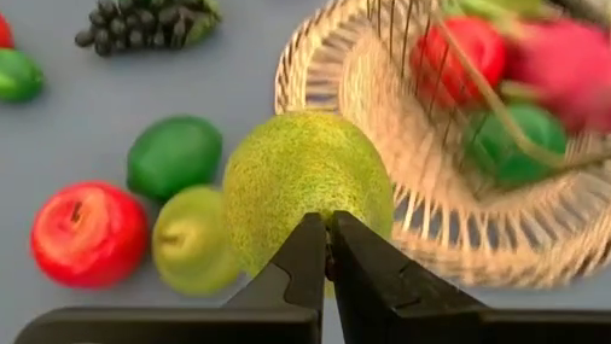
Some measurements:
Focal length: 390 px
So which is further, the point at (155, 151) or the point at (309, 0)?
point at (309, 0)
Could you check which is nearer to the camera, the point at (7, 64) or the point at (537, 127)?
point at (537, 127)
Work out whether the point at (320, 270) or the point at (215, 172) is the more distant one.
point at (215, 172)
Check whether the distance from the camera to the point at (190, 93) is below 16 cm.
no
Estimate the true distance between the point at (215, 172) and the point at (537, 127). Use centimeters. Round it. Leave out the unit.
27
